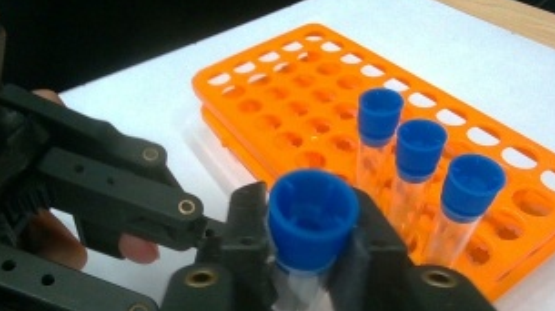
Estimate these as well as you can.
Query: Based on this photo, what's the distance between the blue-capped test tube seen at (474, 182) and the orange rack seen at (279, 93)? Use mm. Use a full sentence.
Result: Measured point to point, the blue-capped test tube seen at (474, 182) and the orange rack seen at (279, 93) are 181 mm apart.
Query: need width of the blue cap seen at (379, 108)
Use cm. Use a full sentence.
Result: The real-world width of the blue cap seen at (379, 108) is close to 1.5 cm.
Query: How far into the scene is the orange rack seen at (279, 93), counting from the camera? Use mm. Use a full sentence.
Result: In camera coordinates, the orange rack seen at (279, 93) has a depth of 280 mm.
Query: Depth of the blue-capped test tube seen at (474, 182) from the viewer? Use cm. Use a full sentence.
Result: Seen from the camera, the blue-capped test tube seen at (474, 182) lies at a depth of 12.0 cm.
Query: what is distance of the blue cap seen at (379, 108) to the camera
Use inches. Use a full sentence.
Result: The camera sees the blue cap seen at (379, 108) at a depth of 5.7 in.
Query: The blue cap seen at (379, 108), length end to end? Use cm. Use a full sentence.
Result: Measured end to end, the blue cap seen at (379, 108) is approximately 2.2 cm.
